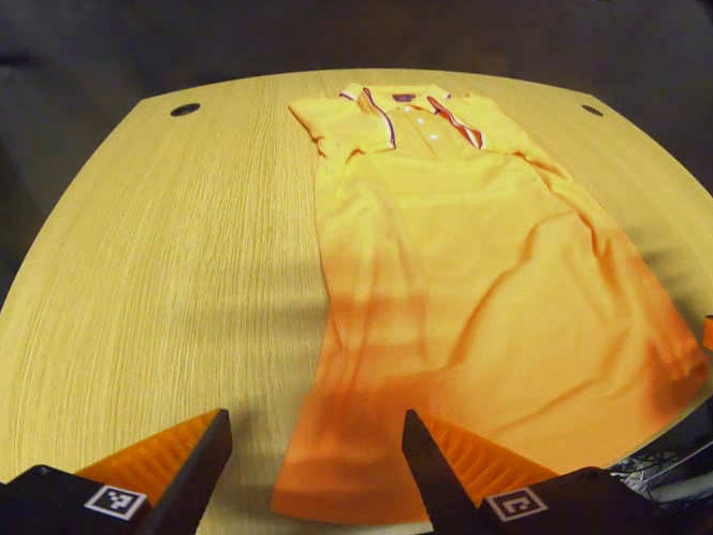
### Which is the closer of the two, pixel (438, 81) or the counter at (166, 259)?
The counter at (166, 259).

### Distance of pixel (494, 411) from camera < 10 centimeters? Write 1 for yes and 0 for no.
0

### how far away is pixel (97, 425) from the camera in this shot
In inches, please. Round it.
6 inches.

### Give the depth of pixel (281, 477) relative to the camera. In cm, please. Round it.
16 centimeters.

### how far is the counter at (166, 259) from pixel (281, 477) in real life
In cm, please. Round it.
22 centimeters.

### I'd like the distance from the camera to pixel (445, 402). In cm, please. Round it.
19 centimeters.

